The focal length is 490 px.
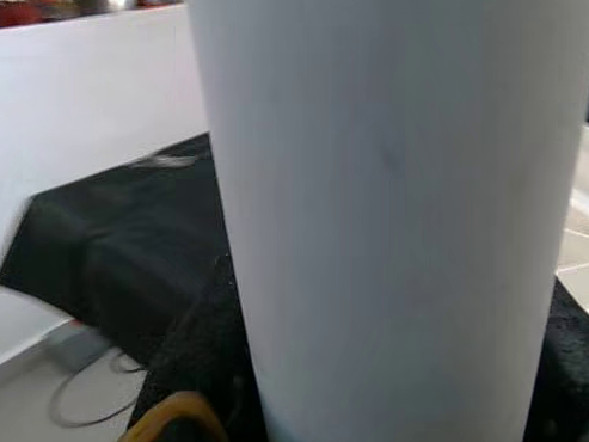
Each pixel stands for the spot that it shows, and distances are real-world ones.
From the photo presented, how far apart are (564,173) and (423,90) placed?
0.80 inches

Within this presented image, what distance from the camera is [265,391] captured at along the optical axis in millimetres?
60

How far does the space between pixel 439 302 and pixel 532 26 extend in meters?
0.03

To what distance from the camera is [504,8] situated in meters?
0.04

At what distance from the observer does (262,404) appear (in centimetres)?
6.3

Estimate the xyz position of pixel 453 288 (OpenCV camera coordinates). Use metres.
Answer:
(0.018, 0.008, 0.054)

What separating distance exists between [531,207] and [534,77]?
1.4cm

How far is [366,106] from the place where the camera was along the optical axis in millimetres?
46

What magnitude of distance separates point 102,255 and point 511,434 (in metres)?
0.43

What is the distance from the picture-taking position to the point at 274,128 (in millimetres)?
51

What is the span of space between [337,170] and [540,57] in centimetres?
2.2

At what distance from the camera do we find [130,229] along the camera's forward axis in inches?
18.24

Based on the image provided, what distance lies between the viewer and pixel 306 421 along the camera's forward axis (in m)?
0.06

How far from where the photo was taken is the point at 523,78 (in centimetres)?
4.5

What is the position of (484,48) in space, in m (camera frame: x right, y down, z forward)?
(0.017, -0.016, 0.043)

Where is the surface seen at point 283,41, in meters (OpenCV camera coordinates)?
(-0.001, -0.017, 0.047)

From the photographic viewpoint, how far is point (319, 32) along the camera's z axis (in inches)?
1.76
